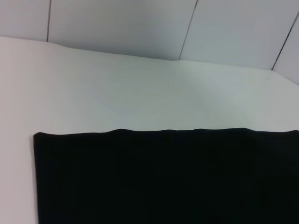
The depth of the panelled wall at (140, 27) is 78 cm.
The distance from the camera to pixel (45, 57) is 65 cm.
From where the picture was taken, pixel (109, 159) is about 39 cm away.
In the depth comparison of pixel (122, 40) and pixel (68, 72), the closer one is pixel (68, 72).
